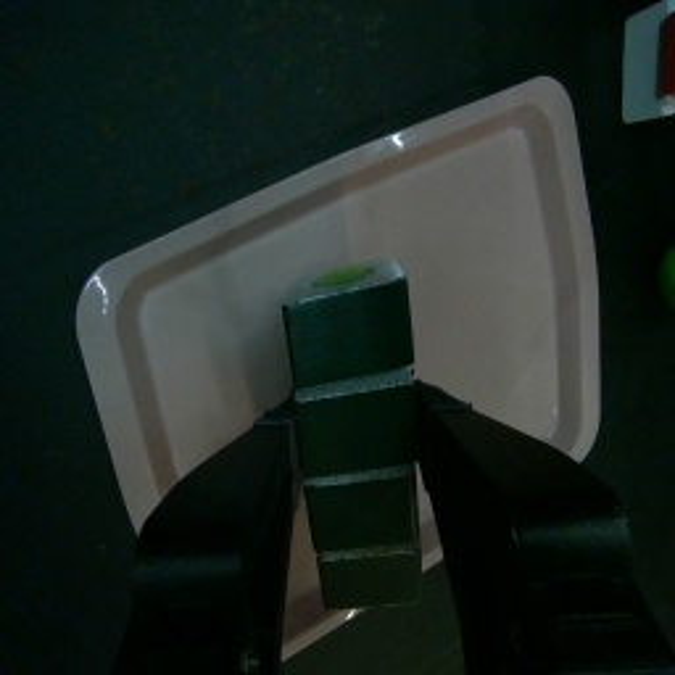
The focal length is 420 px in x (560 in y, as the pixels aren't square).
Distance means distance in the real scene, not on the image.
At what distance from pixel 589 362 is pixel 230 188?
18.5 centimetres

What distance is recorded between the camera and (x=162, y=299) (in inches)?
6.06

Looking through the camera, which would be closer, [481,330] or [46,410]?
[46,410]

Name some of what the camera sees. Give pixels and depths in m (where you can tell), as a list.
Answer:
- plate (502, 238): 0.191 m
- roll (352, 357)

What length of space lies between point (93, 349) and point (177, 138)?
6.4 cm

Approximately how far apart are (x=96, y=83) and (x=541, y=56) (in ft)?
0.597

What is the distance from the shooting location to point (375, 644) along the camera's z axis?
20.5cm

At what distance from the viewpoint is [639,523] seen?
252mm

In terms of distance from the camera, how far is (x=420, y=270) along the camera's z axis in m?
0.182

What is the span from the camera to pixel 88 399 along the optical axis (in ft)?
0.505

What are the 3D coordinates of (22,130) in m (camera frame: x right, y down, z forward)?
(-0.106, -0.053, 0.137)

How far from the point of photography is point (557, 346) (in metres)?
0.209

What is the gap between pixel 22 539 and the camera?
156 mm

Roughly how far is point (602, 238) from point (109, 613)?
264mm

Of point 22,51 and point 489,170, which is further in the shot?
point 489,170

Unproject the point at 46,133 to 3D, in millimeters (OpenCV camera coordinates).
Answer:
(-99, -53, 138)

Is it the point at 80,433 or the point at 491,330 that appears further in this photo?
the point at 491,330

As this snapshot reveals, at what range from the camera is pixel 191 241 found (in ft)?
0.492
